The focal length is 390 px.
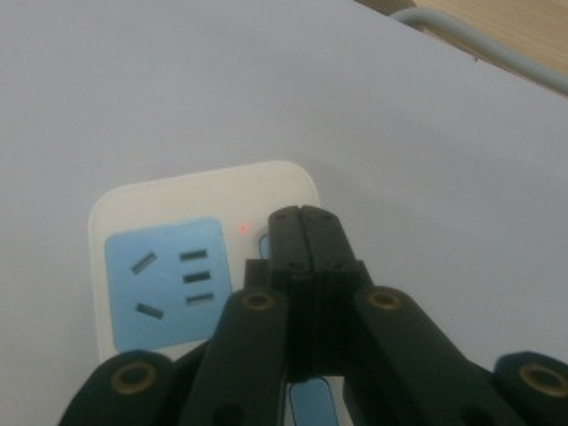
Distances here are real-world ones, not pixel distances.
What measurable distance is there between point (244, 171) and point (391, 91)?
0.085 m

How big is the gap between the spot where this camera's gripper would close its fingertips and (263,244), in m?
0.010

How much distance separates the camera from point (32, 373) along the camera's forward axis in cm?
12.6

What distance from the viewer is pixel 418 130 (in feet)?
0.540

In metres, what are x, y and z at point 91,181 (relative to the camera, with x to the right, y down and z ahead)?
(-0.074, -0.012, 0.144)

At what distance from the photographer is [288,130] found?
0.158m

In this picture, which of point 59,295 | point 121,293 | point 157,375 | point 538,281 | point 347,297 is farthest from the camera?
point 538,281

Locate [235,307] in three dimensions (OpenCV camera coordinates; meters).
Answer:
(-0.009, 0.017, 0.070)

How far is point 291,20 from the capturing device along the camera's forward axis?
0.172m

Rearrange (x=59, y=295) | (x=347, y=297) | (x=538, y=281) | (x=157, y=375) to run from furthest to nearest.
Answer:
(x=538, y=281)
(x=59, y=295)
(x=347, y=297)
(x=157, y=375)

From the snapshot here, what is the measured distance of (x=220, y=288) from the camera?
11.0 centimetres

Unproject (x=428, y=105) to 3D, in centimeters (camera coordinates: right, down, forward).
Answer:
(6.2, -4.6, 16.8)

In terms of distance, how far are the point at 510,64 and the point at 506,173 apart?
6.5cm

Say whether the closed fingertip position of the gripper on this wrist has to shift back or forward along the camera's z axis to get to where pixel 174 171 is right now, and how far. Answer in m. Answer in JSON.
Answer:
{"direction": "forward", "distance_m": 0.036}

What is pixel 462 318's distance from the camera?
147 millimetres

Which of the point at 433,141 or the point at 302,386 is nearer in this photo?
the point at 302,386

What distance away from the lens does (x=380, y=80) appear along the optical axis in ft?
0.554

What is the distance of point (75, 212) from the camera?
14.1 cm

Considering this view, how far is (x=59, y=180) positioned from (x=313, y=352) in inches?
4.66

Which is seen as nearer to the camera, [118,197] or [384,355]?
[384,355]

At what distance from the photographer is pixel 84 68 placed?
15.5 cm

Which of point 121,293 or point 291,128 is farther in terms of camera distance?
point 291,128

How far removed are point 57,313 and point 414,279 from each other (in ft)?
0.427

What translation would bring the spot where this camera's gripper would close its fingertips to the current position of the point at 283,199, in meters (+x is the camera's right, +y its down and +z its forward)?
(-0.004, -0.011, 0.008)

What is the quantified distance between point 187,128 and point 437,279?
4.49 inches

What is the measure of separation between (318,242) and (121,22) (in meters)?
0.140

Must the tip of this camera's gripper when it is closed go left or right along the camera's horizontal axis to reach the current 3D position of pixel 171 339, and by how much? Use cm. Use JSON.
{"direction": "left", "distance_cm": 3.5}
